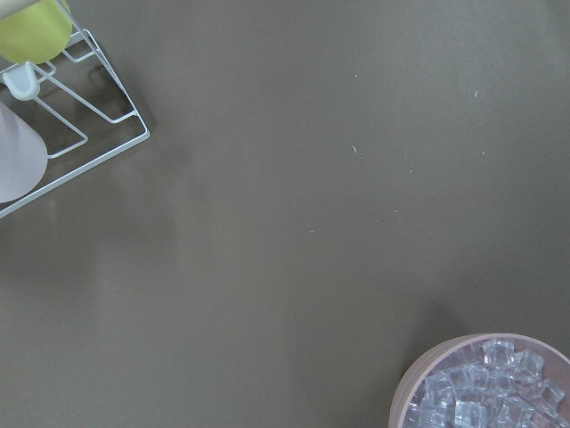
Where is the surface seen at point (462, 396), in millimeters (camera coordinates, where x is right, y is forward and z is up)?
(173, 403, -176)

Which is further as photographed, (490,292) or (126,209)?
(490,292)

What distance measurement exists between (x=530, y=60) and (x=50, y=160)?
567mm

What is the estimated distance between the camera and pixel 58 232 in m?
0.428

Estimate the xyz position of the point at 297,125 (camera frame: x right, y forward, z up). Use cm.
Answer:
(1.4, 46.6, 10.2)

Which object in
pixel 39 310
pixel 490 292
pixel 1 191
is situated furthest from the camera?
pixel 490 292

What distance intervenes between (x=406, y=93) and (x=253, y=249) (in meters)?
0.254

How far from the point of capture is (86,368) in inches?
16.44

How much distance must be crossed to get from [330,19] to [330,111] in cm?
11.1

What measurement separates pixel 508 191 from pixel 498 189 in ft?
0.041

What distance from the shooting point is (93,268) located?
42.8 centimetres

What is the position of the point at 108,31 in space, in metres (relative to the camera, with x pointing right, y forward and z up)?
(-0.194, 0.453, 0.203)

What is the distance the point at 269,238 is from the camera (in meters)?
0.451

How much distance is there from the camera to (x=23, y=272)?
0.420 metres

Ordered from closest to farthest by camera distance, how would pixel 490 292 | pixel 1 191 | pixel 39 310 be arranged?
pixel 1 191 → pixel 39 310 → pixel 490 292

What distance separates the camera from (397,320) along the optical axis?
45.7cm

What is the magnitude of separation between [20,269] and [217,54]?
0.307 meters

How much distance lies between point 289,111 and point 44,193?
276mm

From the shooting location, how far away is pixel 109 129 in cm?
44.2

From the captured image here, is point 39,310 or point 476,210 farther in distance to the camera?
point 476,210

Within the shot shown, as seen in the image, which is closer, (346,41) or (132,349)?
(132,349)

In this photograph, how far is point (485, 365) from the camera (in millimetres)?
406

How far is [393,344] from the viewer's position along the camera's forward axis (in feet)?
1.490
